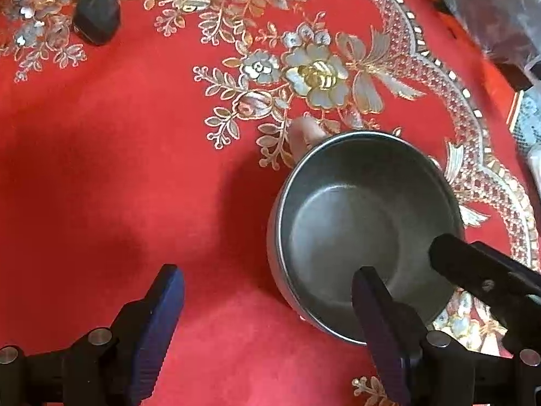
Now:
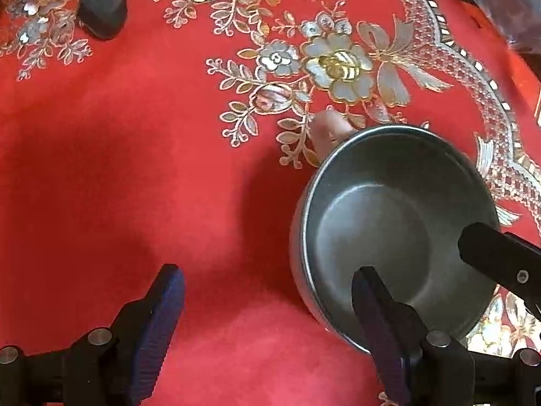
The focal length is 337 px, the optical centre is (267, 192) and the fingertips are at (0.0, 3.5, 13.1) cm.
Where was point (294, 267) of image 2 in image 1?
[271, 261]
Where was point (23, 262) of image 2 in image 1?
[19, 257]
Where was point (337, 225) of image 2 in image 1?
[312, 223]
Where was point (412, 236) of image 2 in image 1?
[382, 234]
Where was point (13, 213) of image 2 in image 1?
[10, 209]
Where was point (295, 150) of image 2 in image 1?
[273, 153]
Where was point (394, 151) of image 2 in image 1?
[364, 156]
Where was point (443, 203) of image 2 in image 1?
[411, 204]
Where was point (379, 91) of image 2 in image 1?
[354, 99]
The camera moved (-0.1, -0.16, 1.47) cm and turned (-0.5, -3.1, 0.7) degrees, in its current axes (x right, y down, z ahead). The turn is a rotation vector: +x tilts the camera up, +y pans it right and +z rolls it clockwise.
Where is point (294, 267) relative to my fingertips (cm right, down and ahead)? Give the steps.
In image 1: (271, 261)
Lens distortion: small
With the camera's turn undone = (271, 261) rotated by (0.5, 3.1, -0.7) degrees = (290, 258)
Disparity in y = 258 - 267 = -9 px, too small to triangulate
Estimated depth: about 13.5 cm
Right of the camera = (x - centre x) * depth / focal length = (294 - 267) * 13.5 / 337 = 1.1 cm
Down from the camera = (y - centre y) * depth / focal length = (267 - 192) * 13.5 / 337 = 3.0 cm
From the fingertips = (right, down, depth) - fingertips = (1.1, 3.0, 13.5) - (0.0, 3.5, 13.1) = (1.1, -0.5, 0.4) cm
Between the fingers? maybe
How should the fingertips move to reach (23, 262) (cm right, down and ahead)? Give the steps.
In image 1: (19, 257)
Lens distortion: too large to triangulate
Estimated depth: about 14.4 cm
Right of the camera: about -13.1 cm
Down from the camera: about 3.8 cm
From the fingertips = (right, down, depth) - fingertips = (-13.1, 3.8, 14.4) - (0.0, 3.5, 13.1) = (-13.1, 0.3, 1.3) cm
Between the fingers? no
